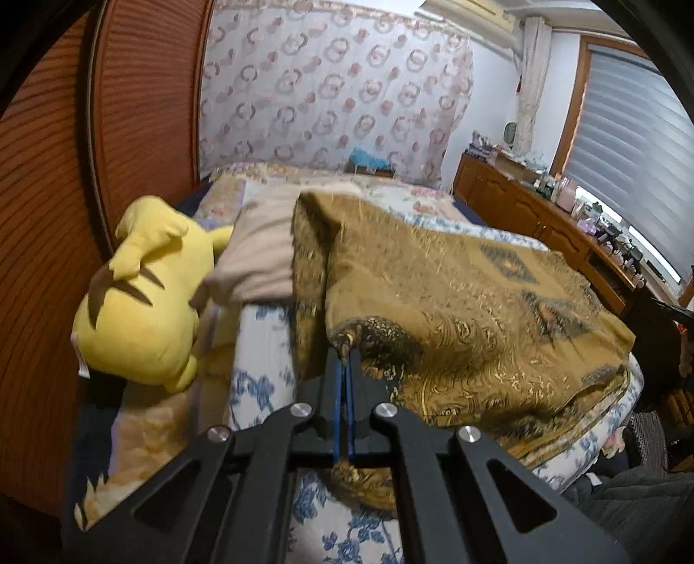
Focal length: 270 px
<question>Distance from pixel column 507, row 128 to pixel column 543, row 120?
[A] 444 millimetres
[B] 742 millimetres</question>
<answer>A</answer>
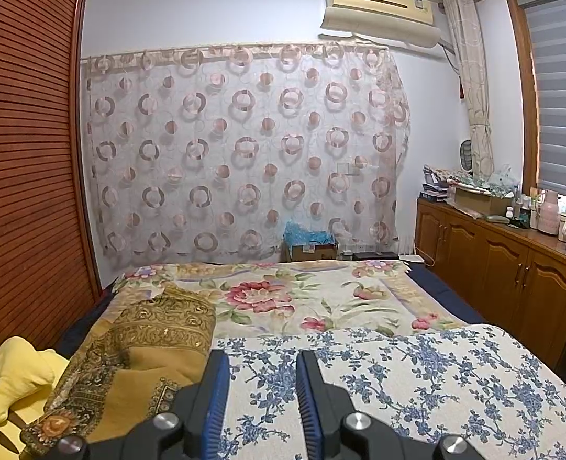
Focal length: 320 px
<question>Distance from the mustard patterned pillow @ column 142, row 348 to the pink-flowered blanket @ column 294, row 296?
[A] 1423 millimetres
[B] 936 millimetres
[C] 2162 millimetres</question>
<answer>B</answer>
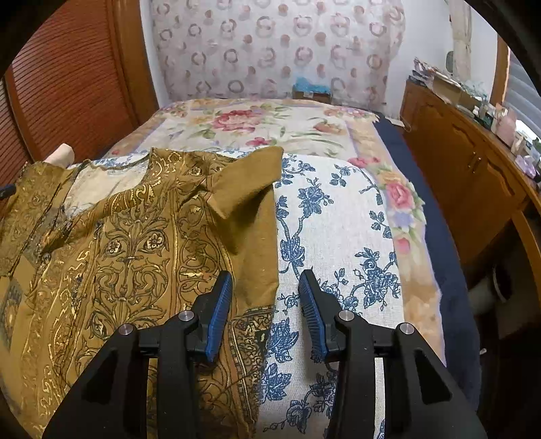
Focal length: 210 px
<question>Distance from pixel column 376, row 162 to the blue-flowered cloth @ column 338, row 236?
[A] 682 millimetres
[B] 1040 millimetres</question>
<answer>A</answer>
